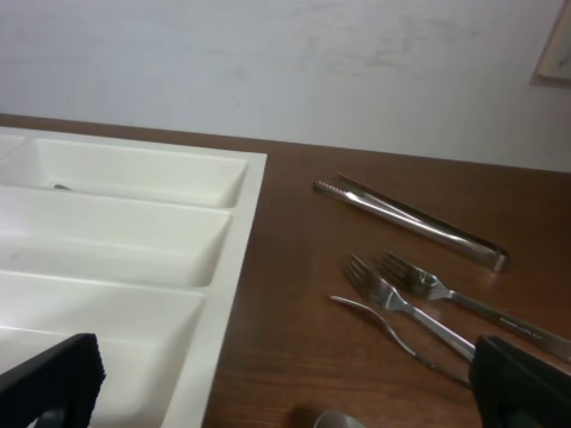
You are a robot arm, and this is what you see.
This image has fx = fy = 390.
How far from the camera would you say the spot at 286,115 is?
about 59.4 centimeters
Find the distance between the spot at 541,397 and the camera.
about 7.0 centimeters
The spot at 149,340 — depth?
about 26.9 centimeters
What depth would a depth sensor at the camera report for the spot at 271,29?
about 52.8 centimeters
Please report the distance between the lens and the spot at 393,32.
about 52.4 centimeters
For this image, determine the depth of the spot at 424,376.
about 27.5 centimeters
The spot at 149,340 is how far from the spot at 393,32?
about 48.6 centimeters
